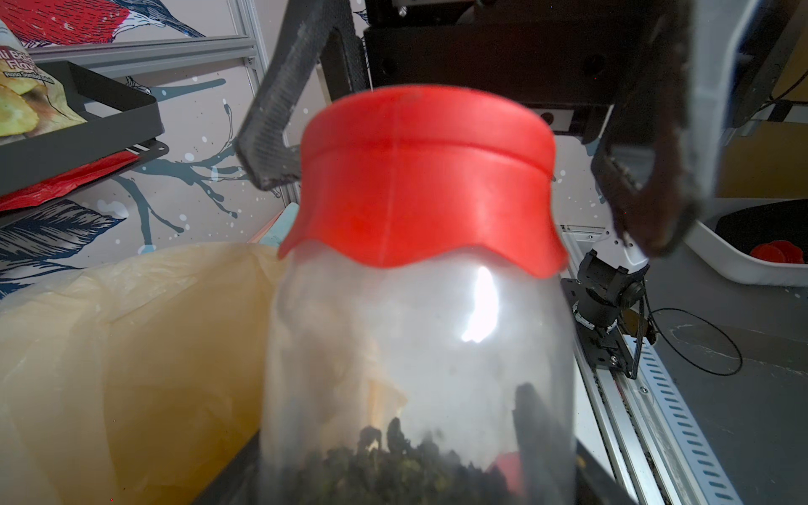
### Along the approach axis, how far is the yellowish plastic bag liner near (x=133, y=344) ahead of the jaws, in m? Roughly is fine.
0.11 m

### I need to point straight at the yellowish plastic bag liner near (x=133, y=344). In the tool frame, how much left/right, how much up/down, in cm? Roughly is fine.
Left by 22 cm and down by 9 cm

